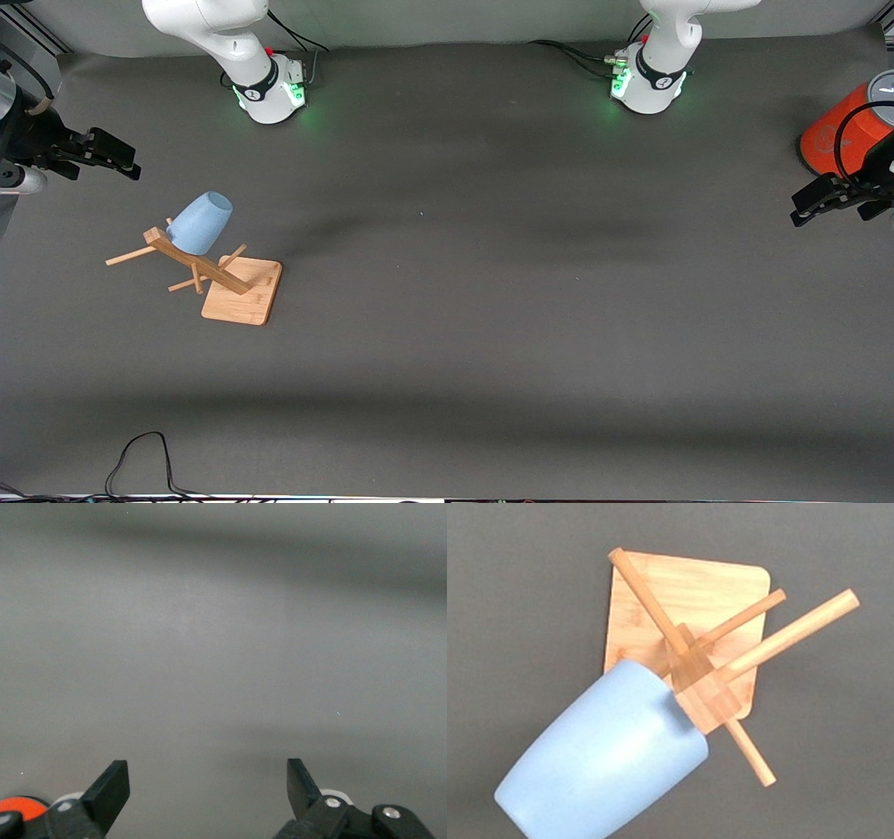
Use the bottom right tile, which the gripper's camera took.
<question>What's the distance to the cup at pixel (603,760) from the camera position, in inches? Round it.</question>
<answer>Somewhere near 12 inches.</answer>
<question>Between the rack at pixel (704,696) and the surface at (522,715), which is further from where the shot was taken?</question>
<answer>I'd go with the surface at (522,715).</answer>
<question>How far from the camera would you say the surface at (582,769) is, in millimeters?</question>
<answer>Estimated at 295 millimeters.</answer>
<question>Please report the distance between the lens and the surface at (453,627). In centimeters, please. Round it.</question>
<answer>Somewhere near 62 centimeters.</answer>
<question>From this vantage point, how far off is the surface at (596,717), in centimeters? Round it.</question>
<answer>Estimated at 31 centimeters.</answer>
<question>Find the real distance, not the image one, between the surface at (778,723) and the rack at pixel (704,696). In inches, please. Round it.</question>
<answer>Roughly 14 inches in a straight line.</answer>
